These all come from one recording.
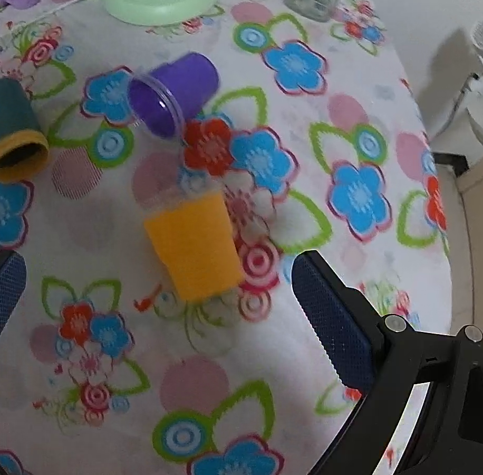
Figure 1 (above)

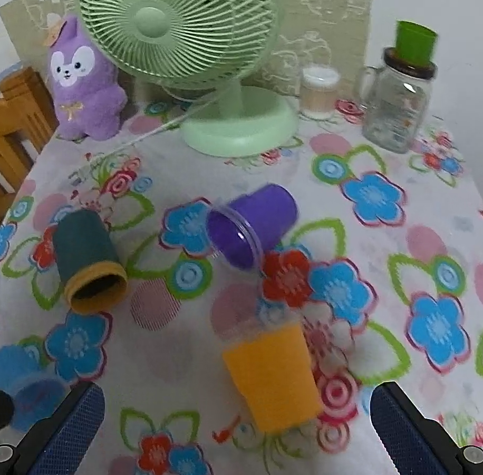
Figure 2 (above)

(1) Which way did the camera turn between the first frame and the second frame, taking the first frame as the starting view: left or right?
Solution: left
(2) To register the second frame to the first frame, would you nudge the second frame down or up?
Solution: up
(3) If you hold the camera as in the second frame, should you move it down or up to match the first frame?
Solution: down
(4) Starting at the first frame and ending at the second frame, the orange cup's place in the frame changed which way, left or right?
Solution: right
